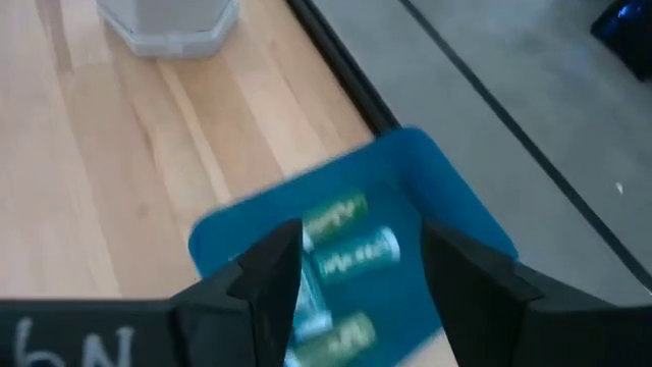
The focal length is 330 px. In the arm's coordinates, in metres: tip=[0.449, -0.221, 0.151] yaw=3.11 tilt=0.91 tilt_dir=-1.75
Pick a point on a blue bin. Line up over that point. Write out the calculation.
Blue bin: pixel (438, 189)
Going straight down, the gripper lands at: (304, 309)
Offset right in the picture ≈ 0.101 m
Offset up in the picture ≈ 0.090 m
Picture right, in the arm's axes = (cos(yaw), sin(yaw)) = (cos(3.11), sin(3.11)) = (-1.000, 0.032)
Picture up, in the arm's axes = (-sin(yaw), cos(yaw)) = (-0.032, -1.000)
Move = offset right · picture right + offset up · picture up = 0.101 · (-1.000, 0.032) + 0.090 · (-0.032, -1.000) = (-0.104, -0.087) m
Goal = tip + move = (0.449, -0.221) + (-0.104, -0.087) = (0.345, -0.308) m
Length of the move = √((-0.104)² + (-0.087)²) = 0.136 m
Lined up already (within 0.02 m)? 0.136 ≥ 0.02, so no
